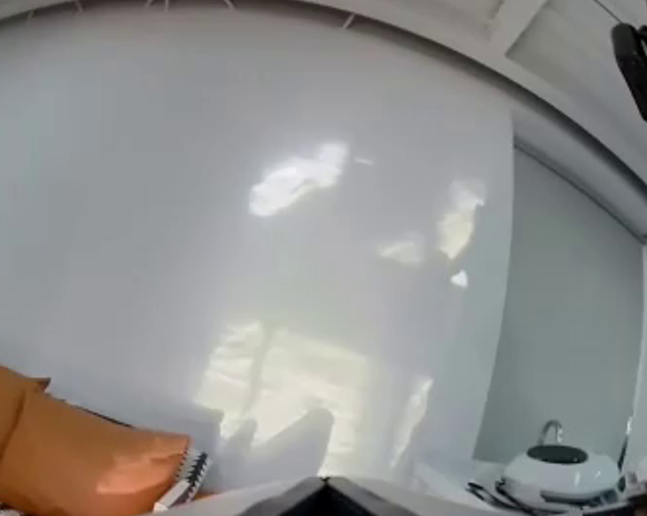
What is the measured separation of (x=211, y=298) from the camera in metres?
0.887

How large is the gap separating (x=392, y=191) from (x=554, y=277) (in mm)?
982

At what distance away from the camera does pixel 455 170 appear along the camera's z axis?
1.206 metres

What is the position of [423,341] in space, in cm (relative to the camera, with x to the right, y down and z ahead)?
(34.4, 27.4, 93.8)

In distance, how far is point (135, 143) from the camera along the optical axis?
1048 mm

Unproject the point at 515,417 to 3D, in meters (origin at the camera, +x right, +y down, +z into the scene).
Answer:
(0.849, 0.647, 1.008)

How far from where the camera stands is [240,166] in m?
1.060

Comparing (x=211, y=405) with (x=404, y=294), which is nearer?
(x=211, y=405)

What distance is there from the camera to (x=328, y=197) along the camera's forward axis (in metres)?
1.064

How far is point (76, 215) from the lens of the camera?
3.024ft

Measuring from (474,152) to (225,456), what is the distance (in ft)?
5.097

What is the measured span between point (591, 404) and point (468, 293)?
1.085 meters

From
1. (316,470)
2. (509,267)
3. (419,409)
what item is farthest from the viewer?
(509,267)

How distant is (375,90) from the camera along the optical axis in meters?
1.289

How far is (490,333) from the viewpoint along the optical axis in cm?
98.7

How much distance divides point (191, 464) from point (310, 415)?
0.385 meters

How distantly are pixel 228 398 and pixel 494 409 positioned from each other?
1.048 metres

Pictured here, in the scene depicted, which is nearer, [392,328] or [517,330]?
[392,328]

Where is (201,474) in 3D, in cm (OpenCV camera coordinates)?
(-34.9, 58.5, 63.3)

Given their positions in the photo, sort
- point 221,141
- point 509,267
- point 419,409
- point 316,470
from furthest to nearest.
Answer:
1. point 509,267
2. point 221,141
3. point 419,409
4. point 316,470

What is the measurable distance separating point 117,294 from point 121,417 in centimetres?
39.9

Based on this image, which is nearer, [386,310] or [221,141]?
[386,310]

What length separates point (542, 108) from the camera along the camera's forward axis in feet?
5.014
